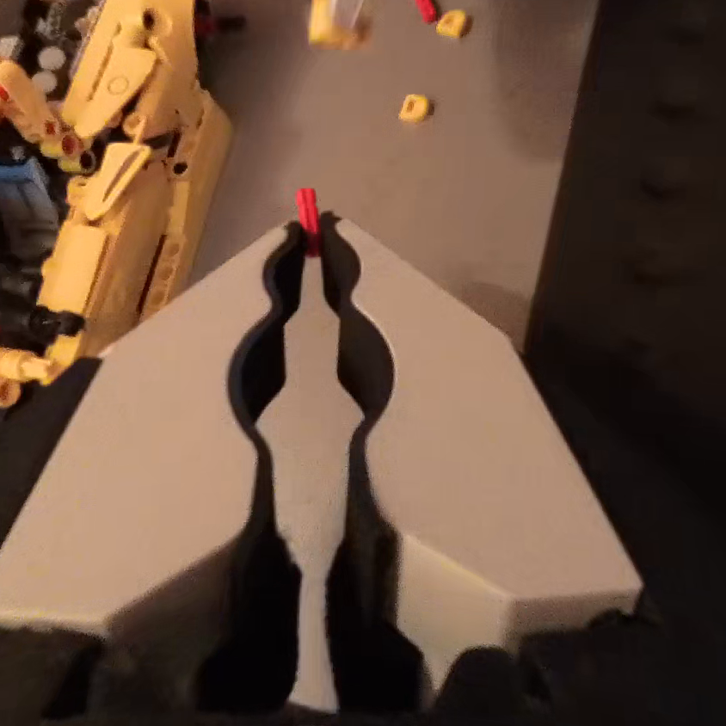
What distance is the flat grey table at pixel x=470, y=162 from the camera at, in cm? 19.4 centimetres.
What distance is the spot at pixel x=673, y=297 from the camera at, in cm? 14.6 centimetres.
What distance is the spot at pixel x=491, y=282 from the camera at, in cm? 18.2 centimetres.
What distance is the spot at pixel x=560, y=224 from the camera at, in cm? 16.8 centimetres.
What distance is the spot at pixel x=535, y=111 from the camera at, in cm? 19.2 centimetres.
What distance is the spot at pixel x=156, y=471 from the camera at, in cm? 7.9 centimetres.
